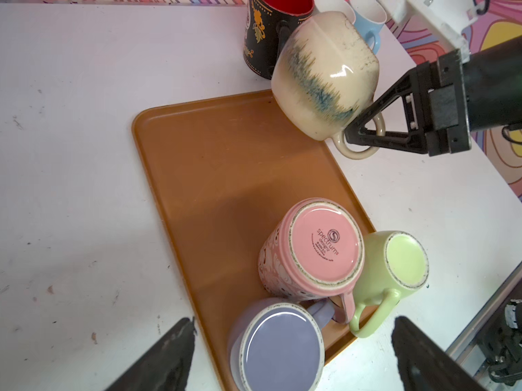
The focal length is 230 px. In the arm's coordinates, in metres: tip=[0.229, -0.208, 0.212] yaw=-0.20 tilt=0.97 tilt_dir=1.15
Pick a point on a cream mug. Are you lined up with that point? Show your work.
Cream mug: at (322, 71)
Spot straight below the gripper: (249, 330)
Error right in the picture ~ 0.033 m
Error up in the picture ~ 0.185 m
Picture right, in the arm's axes = (cos(yaw), sin(yaw)) = (cos(-0.20), sin(-0.20)) = (0.980, -0.199)
Picture up, in the arm's axes = (-sin(yaw), cos(yaw)) = (0.199, 0.980)
Move = error right * picture right + error up * picture up = 0.033 * (0.980, -0.199) + 0.185 * (0.199, 0.980) = (0.069, 0.175) m
Goal = tip + move = (0.229, -0.208) + (0.069, 0.175) = (0.298, -0.033) m
Distance to move = sqrt(0.069**2 + 0.175**2) = 0.188 m
Lined up (within 0.02 m)? 0.188 >= 0.02, so no
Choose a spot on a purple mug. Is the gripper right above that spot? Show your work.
Purple mug: at (279, 358)
Spot straight below the gripper: (249, 330)
Error right in the picture ~ 0.027 m
Error up in the picture ~ -0.019 m
Picture right, in the arm's axes = (cos(yaw), sin(yaw)) = (cos(-0.20), sin(-0.20)) = (0.980, -0.199)
Picture up, in the arm's axes = (-sin(yaw), cos(yaw)) = (0.199, 0.980)
Move = error right * picture right + error up * picture up = 0.027 * (0.980, -0.199) + (-0.019) * (0.199, 0.980) = (0.023, -0.024) m
Goal = tip + move = (0.229, -0.208) + (0.023, -0.024) = (0.252, -0.232) m
Distance to move = sqrt(0.023**2 + (-0.024)**2) = 0.033 m
Lined up (within 0.02 m)? 0.033 >= 0.02, so no
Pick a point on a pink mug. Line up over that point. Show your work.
Pink mug: at (322, 248)
Spot straight below the gripper: (249, 330)
Error right in the picture ~ 0.057 m
Error up in the picture ~ 0.062 m
Picture right, in the arm's axes = (cos(yaw), sin(yaw)) = (cos(-0.20), sin(-0.20)) = (0.980, -0.199)
Picture up, in the arm's axes = (-sin(yaw), cos(yaw)) = (0.199, 0.980)
Move = error right * picture right + error up * picture up = 0.057 * (0.980, -0.199) + 0.062 * (0.199, 0.980) = (0.068, 0.049) m
Goal = tip + move = (0.229, -0.208) + (0.068, 0.049) = (0.297, -0.159) m
Distance to move = sqrt(0.068**2 + 0.049**2) = 0.084 m
Lined up before moving (within 0.02 m)? 0.084 >= 0.02, so no
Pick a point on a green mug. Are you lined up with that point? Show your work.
Green mug: at (403, 259)
Spot straight below the gripper: (249, 330)
Error right in the picture ~ 0.152 m
Error up in the picture ~ 0.060 m
Picture right, in the arm's axes = (cos(yaw), sin(yaw)) = (cos(-0.20), sin(-0.20)) = (0.980, -0.199)
Picture up, in the arm's axes = (-sin(yaw), cos(yaw)) = (0.199, 0.980)
Move = error right * picture right + error up * picture up = 0.152 * (0.980, -0.199) + 0.060 * (0.199, 0.980) = (0.161, 0.029) m
Goal = tip + move = (0.229, -0.208) + (0.161, 0.029) = (0.390, -0.179) m
Distance to move = sqrt(0.161**2 + 0.029**2) = 0.164 m
Lined up (within 0.02 m)? 0.164 >= 0.02, so no
